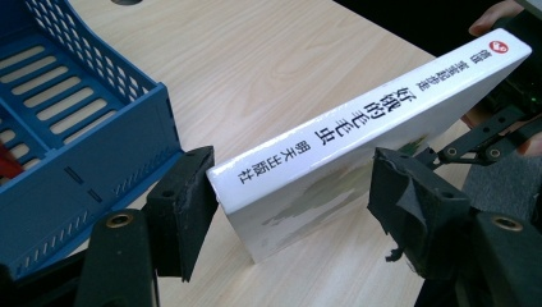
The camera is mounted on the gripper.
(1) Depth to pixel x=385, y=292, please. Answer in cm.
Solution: The depth is 24.1 centimeters.
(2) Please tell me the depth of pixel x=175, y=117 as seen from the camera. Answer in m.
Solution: Approximately 0.306 meters.
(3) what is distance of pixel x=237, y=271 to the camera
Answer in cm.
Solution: Approximately 23.3 centimeters.
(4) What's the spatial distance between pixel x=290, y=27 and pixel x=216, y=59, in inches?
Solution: Approximately 5.3 inches.
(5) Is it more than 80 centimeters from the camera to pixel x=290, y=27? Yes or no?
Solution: no
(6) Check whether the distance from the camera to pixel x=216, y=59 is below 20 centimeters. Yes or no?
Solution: no
